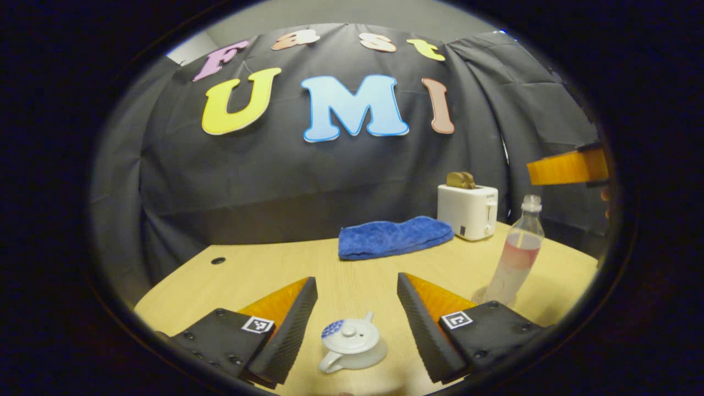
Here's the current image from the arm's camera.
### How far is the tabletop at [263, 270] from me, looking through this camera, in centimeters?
41.9 centimeters.

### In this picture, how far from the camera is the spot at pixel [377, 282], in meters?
0.345 meters.

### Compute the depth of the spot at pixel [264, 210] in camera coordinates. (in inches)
22.7 inches.

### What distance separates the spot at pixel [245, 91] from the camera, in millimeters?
456 millimeters.

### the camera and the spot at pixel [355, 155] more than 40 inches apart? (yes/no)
No.

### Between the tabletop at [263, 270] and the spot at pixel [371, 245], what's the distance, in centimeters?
32.3 centimeters.

